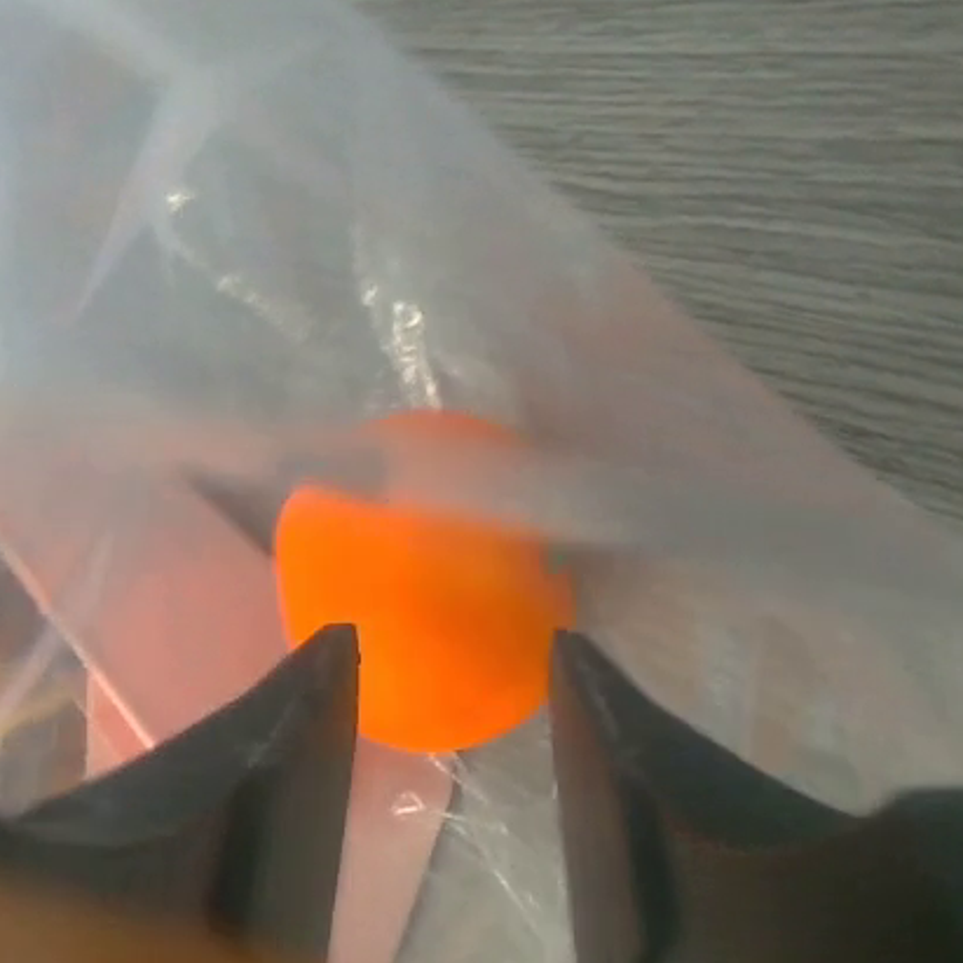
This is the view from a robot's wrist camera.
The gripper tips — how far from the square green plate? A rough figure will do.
I can't spot any square green plate.
